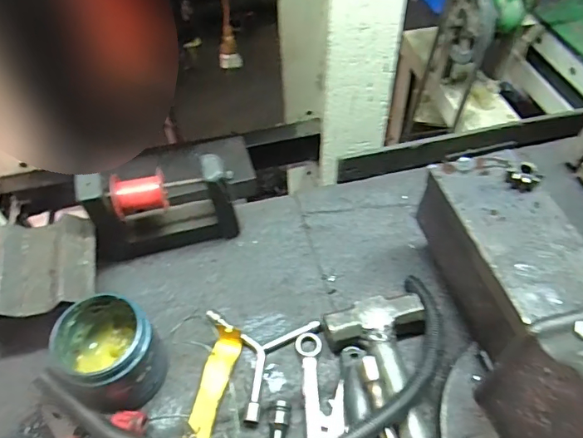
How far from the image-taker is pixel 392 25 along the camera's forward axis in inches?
25.60

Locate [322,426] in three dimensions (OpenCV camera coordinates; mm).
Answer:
(32, 211, 480)

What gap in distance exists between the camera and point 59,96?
103.3cm

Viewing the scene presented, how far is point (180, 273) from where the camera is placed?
0.611m

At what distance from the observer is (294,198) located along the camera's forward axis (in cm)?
66.6

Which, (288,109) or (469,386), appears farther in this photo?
(288,109)

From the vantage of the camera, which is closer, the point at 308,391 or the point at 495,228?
the point at 495,228

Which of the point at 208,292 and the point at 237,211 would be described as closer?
the point at 208,292

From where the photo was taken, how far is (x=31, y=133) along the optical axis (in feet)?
3.420

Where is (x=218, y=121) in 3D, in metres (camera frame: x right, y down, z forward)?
(-0.362, -0.479, 2.324)

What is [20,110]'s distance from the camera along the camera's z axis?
3.300 feet

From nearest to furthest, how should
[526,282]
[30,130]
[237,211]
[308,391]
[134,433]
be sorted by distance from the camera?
[526,282]
[134,433]
[308,391]
[237,211]
[30,130]

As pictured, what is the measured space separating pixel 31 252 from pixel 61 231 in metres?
0.041

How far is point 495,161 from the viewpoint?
0.507m

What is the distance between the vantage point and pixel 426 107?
3.320 feet

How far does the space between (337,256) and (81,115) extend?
0.759 meters

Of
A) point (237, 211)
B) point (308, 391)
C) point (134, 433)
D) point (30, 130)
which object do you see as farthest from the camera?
point (30, 130)

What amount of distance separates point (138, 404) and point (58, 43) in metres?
0.734

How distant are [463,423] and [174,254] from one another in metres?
0.395

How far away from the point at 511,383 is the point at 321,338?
0.209 metres

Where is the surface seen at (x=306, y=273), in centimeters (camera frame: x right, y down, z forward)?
(2.0, 7.0, 61.3)

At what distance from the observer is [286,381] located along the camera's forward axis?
20.53 inches

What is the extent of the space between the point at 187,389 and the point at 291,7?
733mm
